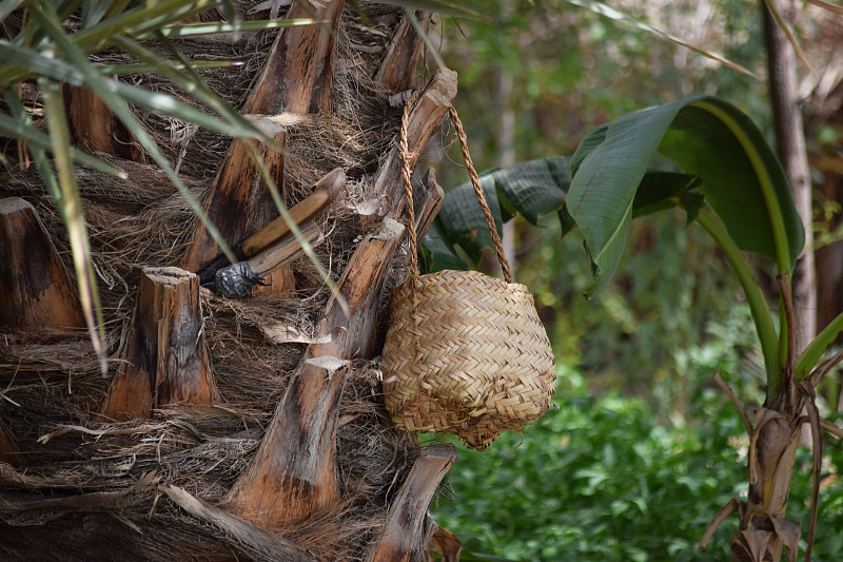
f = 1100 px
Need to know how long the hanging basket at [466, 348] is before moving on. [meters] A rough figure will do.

close to 0.4 m

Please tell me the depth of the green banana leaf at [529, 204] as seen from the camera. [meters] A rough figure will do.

Approximately 1.8 m.

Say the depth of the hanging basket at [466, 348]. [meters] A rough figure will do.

Roughly 1.3 m.

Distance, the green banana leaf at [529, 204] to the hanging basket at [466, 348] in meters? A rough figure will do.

approx 0.6 m

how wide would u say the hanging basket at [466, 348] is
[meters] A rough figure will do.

Around 0.2 m across.

